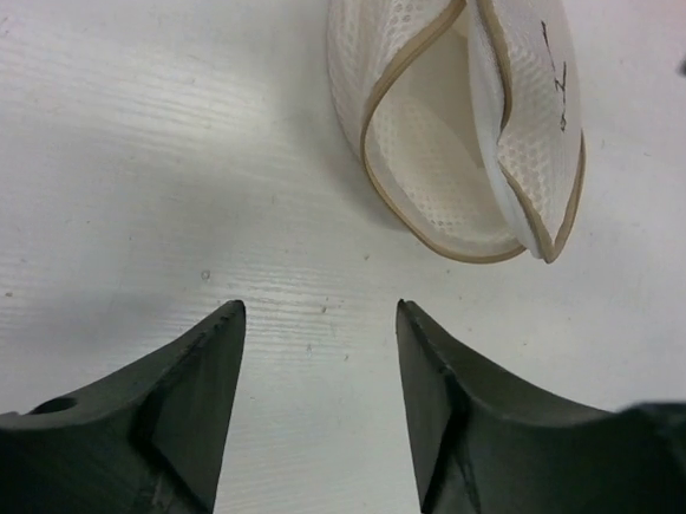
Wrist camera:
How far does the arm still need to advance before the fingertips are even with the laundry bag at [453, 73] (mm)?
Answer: Approximately 164 mm.
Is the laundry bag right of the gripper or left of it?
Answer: Right!
